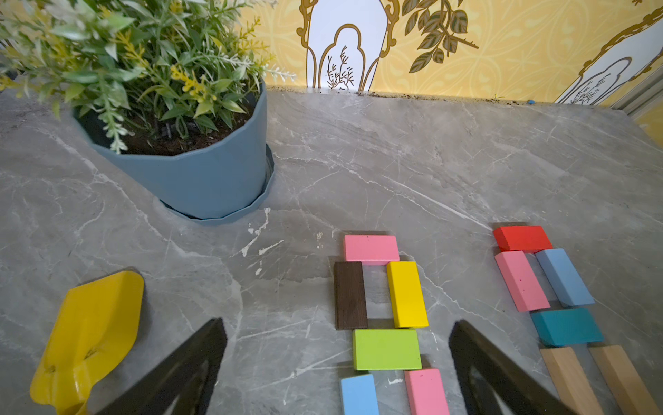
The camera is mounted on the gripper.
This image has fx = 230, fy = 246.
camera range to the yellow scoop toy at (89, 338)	18 centimeters
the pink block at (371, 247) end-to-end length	6 centimeters
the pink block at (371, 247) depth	26 centimeters
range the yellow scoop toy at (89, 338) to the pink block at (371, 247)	25 centimeters
